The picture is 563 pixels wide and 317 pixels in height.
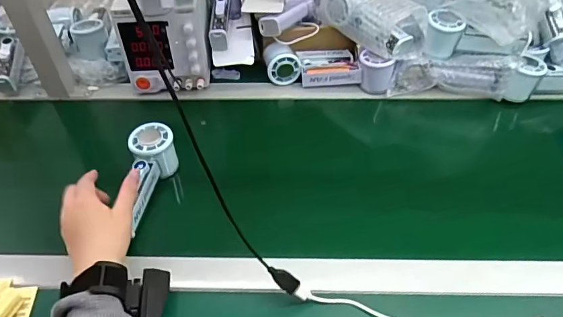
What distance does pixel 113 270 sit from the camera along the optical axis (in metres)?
0.397

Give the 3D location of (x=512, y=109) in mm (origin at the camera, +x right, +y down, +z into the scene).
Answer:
(387, -82, 707)

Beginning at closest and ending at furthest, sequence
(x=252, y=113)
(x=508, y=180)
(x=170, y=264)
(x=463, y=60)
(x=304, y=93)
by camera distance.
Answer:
(x=170, y=264) < (x=463, y=60) < (x=304, y=93) < (x=508, y=180) < (x=252, y=113)

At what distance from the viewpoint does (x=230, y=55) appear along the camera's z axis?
0.689m

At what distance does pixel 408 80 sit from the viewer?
2.242 ft

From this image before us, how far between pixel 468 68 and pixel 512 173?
1.000 feet

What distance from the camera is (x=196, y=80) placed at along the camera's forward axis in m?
0.685

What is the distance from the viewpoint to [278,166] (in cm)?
100.4

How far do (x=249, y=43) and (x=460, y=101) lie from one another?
0.370 metres

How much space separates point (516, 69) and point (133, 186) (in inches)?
22.79

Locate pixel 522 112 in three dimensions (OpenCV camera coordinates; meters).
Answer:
(0.408, -0.078, 0.715)

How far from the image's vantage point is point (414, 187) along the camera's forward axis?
921mm

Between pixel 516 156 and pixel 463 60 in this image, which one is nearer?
pixel 463 60

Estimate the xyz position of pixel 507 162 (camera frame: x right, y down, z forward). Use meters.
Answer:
(0.439, 0.009, 0.818)

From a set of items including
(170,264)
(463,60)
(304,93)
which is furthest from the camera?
(304,93)

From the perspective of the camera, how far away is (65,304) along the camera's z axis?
0.367 m

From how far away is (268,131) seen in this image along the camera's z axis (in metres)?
0.992

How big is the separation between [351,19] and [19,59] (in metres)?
0.566

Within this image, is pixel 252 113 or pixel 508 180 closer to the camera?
pixel 508 180

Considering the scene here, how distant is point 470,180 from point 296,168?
0.380m

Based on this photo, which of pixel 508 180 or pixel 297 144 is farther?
pixel 297 144

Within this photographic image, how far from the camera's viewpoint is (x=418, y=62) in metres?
0.660

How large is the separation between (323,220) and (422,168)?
26.1 cm
